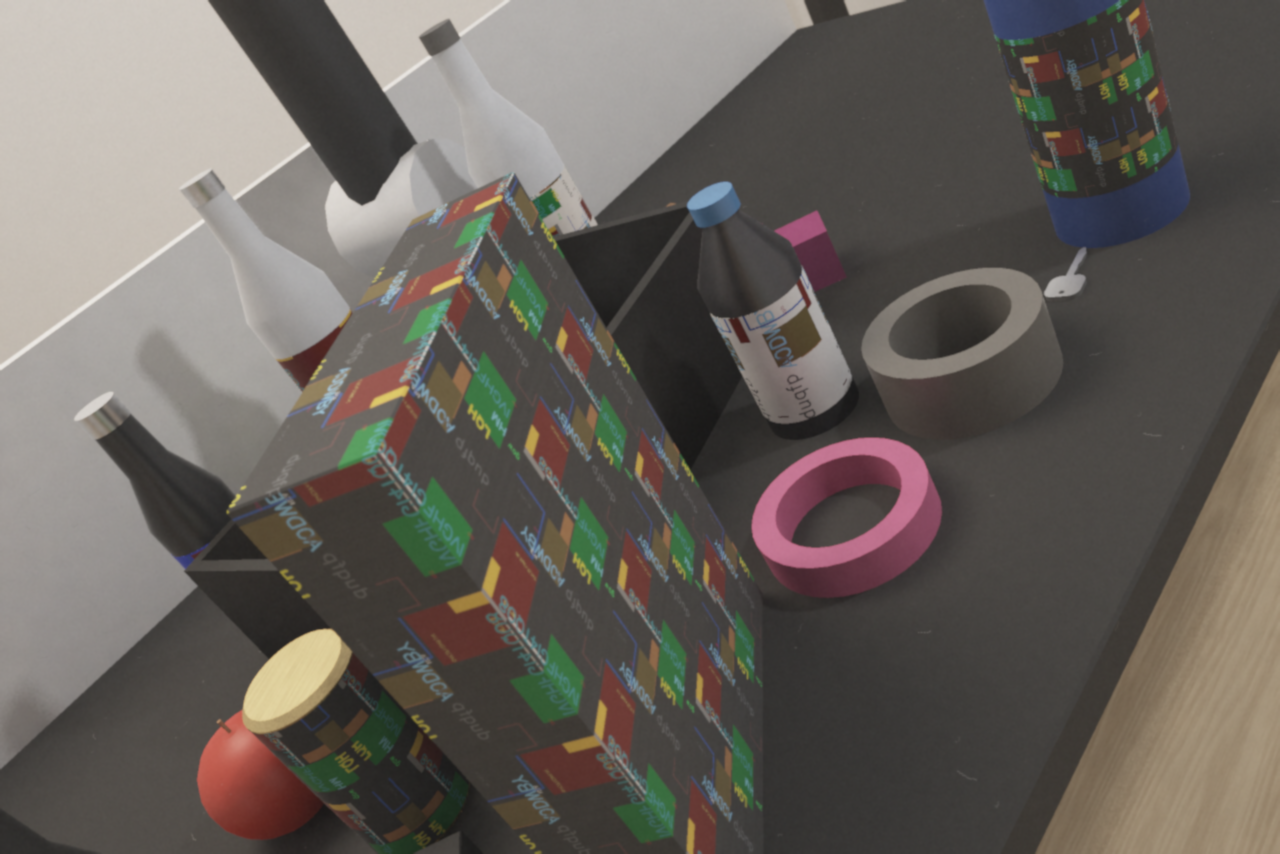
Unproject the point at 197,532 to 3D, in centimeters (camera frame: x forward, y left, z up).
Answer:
(73.4, 30.9, -7.4)

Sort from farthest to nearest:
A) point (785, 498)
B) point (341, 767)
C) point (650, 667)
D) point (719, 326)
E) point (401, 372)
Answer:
1. point (719, 326)
2. point (785, 498)
3. point (341, 767)
4. point (650, 667)
5. point (401, 372)

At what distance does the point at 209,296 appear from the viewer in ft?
3.198

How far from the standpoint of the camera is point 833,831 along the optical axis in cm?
46.5

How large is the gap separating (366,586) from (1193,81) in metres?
0.797

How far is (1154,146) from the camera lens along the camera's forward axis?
67.4 centimetres

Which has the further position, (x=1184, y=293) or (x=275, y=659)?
(x=1184, y=293)

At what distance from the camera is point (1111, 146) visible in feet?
2.197

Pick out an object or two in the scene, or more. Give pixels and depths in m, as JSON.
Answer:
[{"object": "bottle", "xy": [770, 319], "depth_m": 0.654}]

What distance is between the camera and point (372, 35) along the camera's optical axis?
3.127 meters

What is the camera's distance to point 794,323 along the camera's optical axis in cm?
66.0

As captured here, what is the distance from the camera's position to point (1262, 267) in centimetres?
62.3

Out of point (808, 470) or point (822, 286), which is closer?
point (808, 470)

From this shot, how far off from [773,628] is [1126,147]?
384mm

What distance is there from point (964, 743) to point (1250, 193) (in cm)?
44.3

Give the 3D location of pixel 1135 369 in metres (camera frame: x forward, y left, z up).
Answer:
(0.605, -0.285, 0.033)

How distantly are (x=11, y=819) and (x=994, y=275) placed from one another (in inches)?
23.02

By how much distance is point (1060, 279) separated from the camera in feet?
2.306
